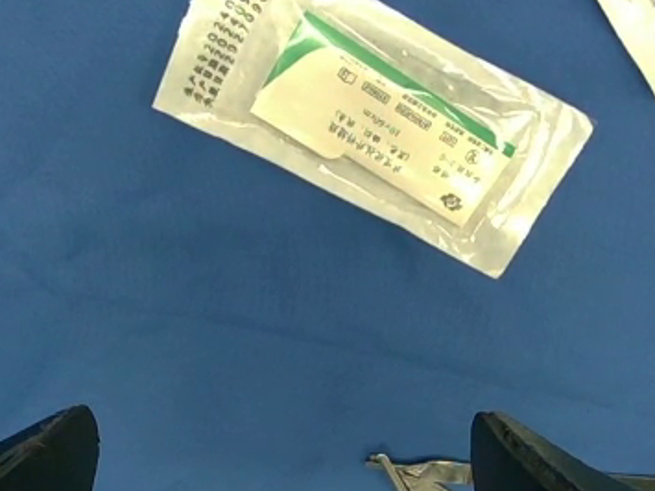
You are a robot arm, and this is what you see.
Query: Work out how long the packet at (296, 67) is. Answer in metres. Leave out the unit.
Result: 0.129
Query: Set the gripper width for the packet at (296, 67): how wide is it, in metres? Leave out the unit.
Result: 0.057
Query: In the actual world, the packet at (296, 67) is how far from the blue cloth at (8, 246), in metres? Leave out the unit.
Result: 0.115
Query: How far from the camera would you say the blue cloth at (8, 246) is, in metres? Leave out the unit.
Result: 0.250
